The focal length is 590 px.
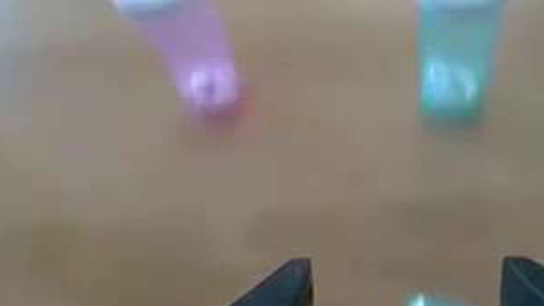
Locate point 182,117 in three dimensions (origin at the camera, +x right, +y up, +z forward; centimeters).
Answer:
(-3.3, 1.3, 23.1)

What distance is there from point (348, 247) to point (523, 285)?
99mm

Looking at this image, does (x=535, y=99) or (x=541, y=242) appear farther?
(x=535, y=99)

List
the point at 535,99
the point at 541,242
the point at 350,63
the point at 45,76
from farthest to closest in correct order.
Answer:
the point at 45,76, the point at 350,63, the point at 535,99, the point at 541,242

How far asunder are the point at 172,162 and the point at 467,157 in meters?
0.106

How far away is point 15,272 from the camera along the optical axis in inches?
8.18

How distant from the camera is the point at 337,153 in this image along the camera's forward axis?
20.5cm

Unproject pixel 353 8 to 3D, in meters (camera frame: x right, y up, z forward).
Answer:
(0.034, 0.059, 0.240)

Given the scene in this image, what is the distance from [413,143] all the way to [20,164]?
5.86 inches

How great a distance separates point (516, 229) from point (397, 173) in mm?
43

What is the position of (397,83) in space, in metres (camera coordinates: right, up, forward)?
(0.047, 0.026, 0.215)

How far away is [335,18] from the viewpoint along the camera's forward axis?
240 millimetres

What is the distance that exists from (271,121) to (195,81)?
31 millimetres

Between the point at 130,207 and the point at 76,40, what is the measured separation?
0.092 metres

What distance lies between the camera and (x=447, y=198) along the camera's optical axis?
185 millimetres

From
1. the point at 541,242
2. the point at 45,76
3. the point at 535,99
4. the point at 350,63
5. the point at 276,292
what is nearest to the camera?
the point at 276,292

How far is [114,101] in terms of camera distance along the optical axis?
0.799ft

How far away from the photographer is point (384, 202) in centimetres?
19.0

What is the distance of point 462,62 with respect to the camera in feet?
0.572

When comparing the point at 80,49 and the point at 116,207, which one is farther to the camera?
the point at 80,49

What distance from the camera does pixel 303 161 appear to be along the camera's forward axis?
0.677 feet

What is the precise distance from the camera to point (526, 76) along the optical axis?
202 millimetres
